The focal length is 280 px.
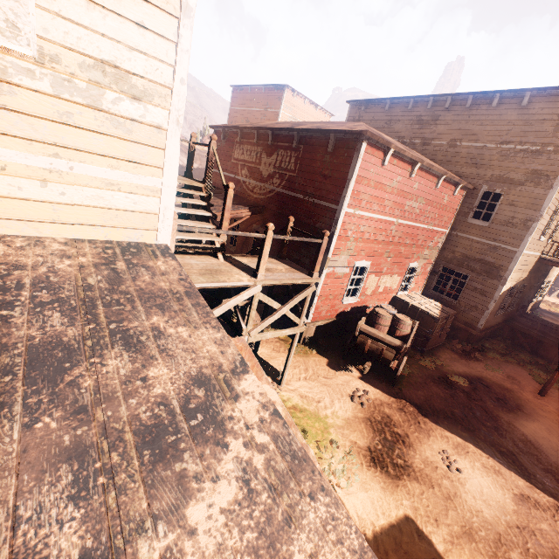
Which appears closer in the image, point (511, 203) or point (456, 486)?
point (456, 486)

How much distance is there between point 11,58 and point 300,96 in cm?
3012

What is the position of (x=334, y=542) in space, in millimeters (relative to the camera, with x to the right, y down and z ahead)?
(271, 1307, 1387)

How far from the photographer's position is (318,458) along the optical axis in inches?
241

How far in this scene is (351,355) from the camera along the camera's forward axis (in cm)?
1034

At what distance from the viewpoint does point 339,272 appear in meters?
9.71

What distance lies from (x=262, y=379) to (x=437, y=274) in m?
14.7

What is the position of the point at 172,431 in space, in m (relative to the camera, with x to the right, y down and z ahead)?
(-0.62, 0.88, 1.61)

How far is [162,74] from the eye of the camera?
305cm

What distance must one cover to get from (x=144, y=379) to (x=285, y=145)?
10423mm

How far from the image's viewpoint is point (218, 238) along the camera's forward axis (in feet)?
21.2

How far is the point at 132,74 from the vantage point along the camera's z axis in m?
2.90

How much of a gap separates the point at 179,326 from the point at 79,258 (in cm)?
139

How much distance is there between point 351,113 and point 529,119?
32.1 feet

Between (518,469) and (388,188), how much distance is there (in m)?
8.65

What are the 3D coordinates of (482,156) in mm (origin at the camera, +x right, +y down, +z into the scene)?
(9315, -5629, 12820)

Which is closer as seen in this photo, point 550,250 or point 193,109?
point 550,250

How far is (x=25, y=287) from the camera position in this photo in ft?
7.40

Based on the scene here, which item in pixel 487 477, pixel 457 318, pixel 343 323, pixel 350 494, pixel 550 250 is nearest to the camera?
pixel 350 494

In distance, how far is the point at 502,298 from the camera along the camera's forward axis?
13.2 m

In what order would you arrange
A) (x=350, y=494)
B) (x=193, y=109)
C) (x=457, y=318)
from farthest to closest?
(x=193, y=109), (x=457, y=318), (x=350, y=494)

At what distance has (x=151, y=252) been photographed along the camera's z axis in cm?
344

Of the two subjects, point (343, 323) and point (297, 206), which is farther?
point (343, 323)
